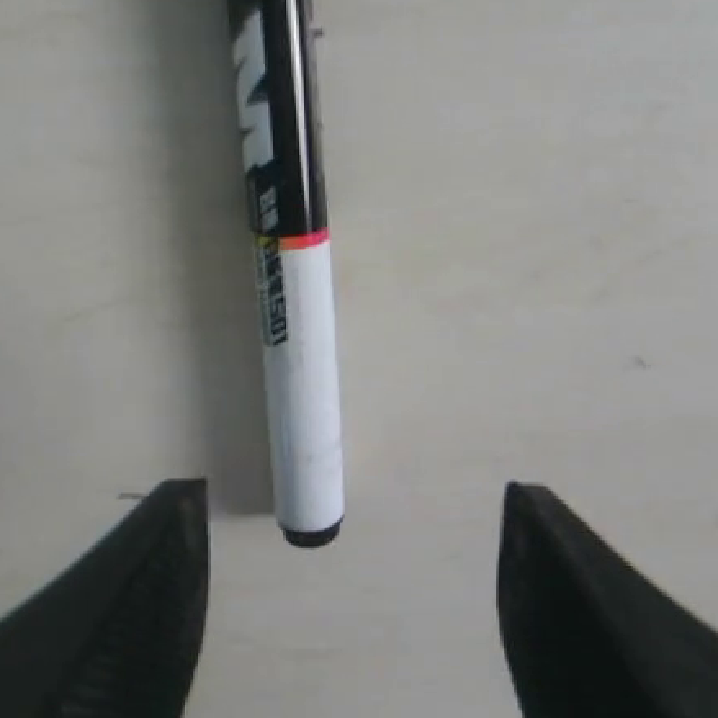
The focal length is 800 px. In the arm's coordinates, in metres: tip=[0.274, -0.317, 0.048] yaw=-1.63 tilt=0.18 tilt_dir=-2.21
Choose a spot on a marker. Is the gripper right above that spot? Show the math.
Marker: at (303, 396)
Going straight down, the gripper lands at: (331, 392)
Offset right in the image ≈ -0.006 m
Offset up in the image ≈ 0.000 m
Image right, in the arm's axes = (cos(yaw), sin(yaw)) = (cos(-1.63), sin(-1.63)) = (-0.059, -0.998)
Image up, in the arm's axes = (-sin(yaw), cos(yaw)) = (0.998, -0.059)
Move = offset right · image right + offset up · image up = -0.006 · (-0.059, -0.998) + 0.000 · (0.998, -0.059) = (0.000, 0.006) m
Goal = tip + move = (0.274, -0.317) + (0.000, 0.006) = (0.274, -0.311) m
Length of the move = √(0.000² + 0.006²) = 0.006 m
Lined up (within 0.02 m)? 0.006 < 0.02, so yes
